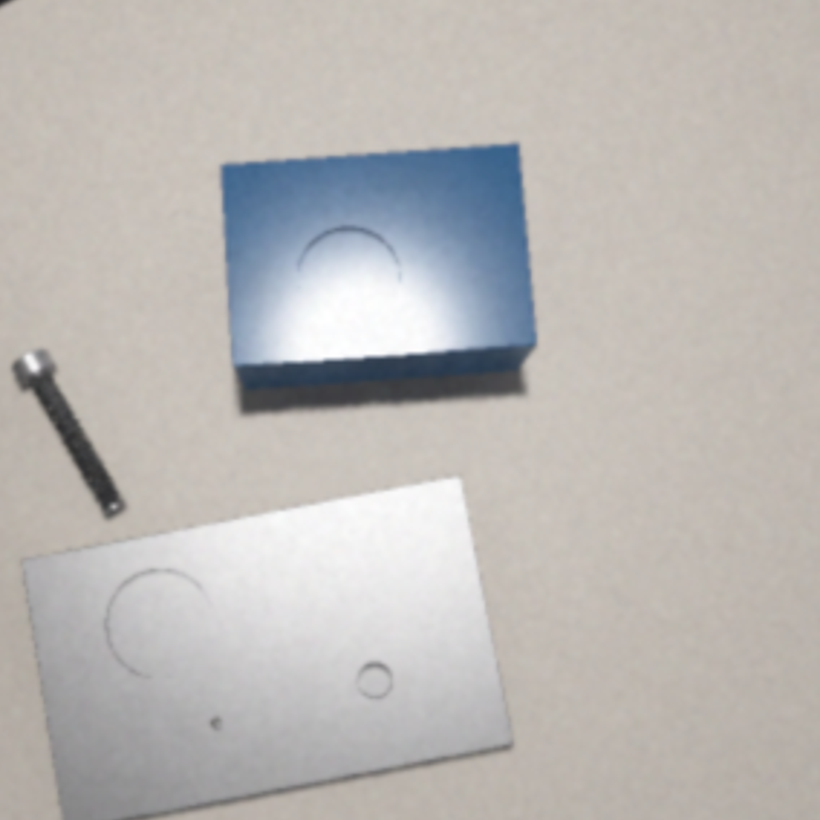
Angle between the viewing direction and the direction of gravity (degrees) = 7
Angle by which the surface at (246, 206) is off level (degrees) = 0
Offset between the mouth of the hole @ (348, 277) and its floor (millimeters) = 3
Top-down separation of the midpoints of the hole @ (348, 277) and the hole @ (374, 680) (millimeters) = 139
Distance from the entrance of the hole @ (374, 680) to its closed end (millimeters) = 8
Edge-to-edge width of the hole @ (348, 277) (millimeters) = 36
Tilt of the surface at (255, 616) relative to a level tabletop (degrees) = 0
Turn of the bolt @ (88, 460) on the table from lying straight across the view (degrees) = 59
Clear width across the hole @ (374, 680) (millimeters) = 13
